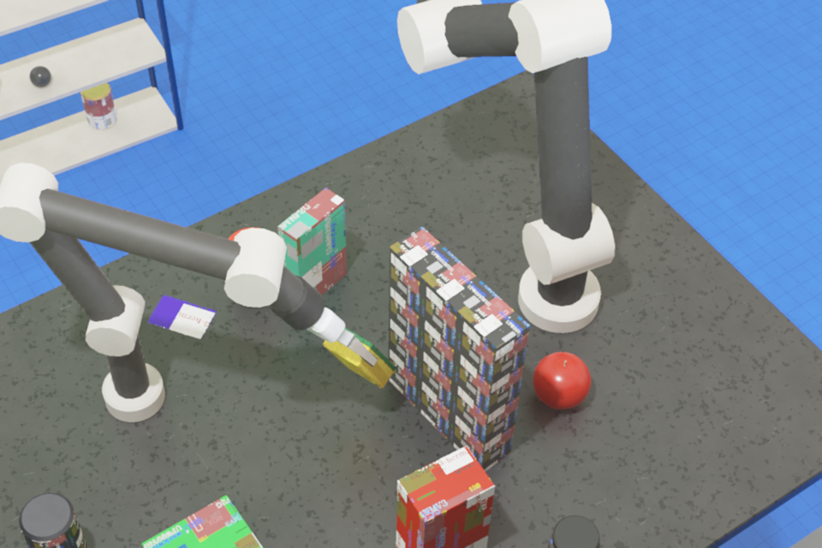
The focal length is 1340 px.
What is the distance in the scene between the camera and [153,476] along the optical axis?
1.80m

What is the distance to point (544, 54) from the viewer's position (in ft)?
5.42

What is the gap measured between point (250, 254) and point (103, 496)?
46.0 centimetres

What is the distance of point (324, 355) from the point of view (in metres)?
1.93

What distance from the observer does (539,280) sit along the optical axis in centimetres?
189.9

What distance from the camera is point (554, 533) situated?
1596 mm

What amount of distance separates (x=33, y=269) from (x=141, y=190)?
0.33 meters

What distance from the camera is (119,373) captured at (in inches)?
70.27

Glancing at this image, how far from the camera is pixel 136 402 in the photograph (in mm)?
1830

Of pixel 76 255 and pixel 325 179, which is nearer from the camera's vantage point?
pixel 76 255

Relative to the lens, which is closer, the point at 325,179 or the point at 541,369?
the point at 541,369

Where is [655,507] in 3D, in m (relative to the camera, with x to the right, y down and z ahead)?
(0.326, 0.311, 1.783)

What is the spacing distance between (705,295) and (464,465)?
57.6 centimetres

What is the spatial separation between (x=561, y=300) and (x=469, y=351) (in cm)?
33.2

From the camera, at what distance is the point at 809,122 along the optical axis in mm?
3428

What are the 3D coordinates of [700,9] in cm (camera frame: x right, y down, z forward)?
(80.1, -73.0, 369.5)

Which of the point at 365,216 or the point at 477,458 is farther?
the point at 365,216
